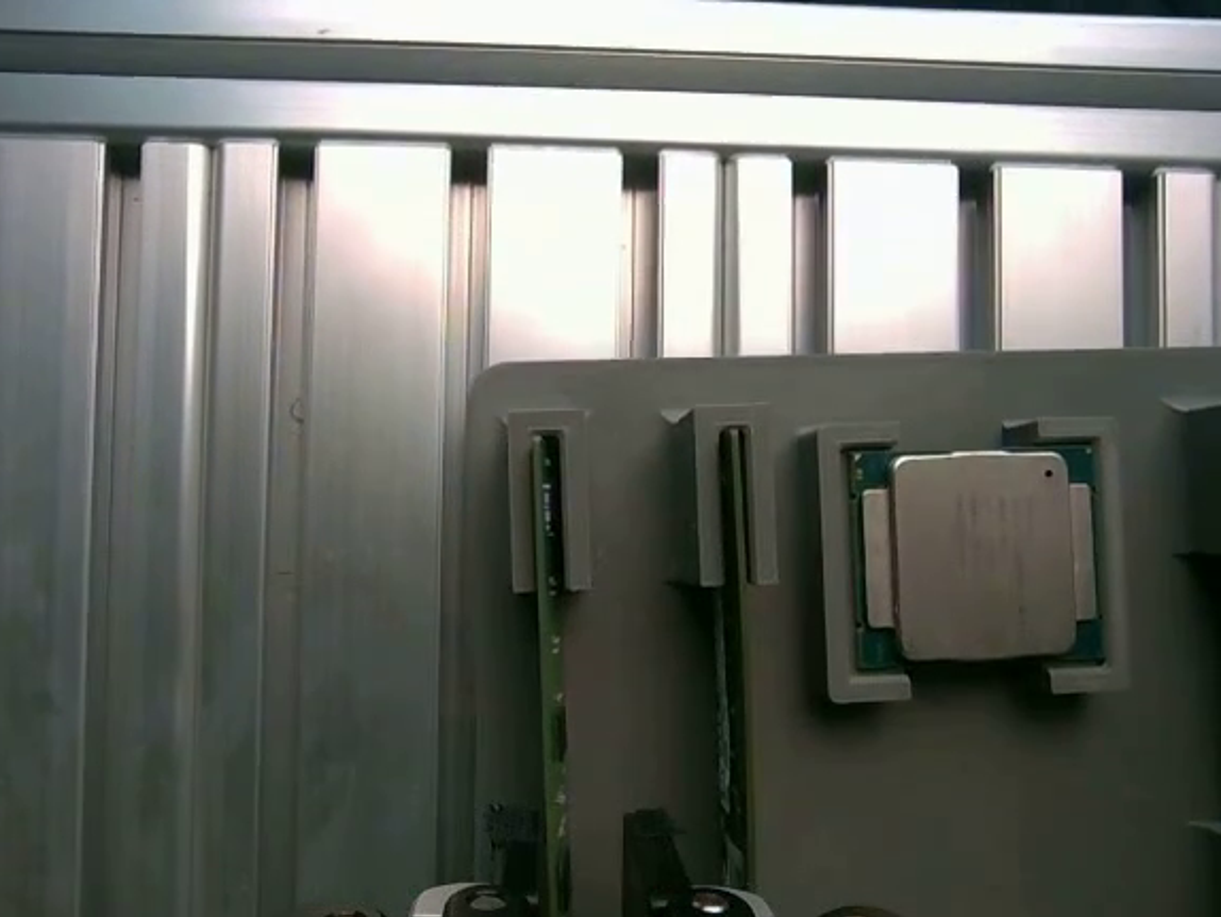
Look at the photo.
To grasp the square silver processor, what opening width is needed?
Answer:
about 3.8 cm
